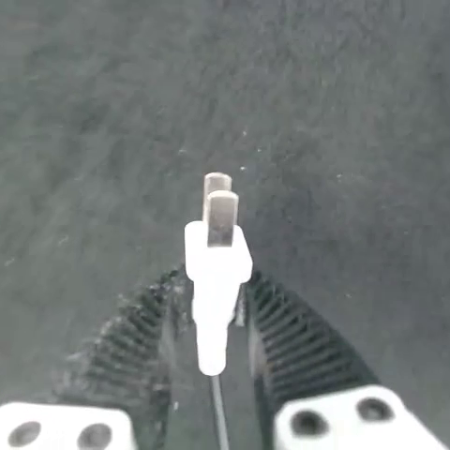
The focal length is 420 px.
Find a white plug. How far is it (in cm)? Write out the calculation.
Location: (218, 257)
Edge pixels: (190, 277), (251, 269)
Apparent size = √((251 - 190)² + (277 - 269)²) = 62 px
True size ≈ 1.7 cm
Depth = focal length × true size / apparent size = 420 × 1.7 / 62 = 11.5 cm
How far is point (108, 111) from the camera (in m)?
0.135
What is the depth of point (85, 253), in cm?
14.7
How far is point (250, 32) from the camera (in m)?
0.134
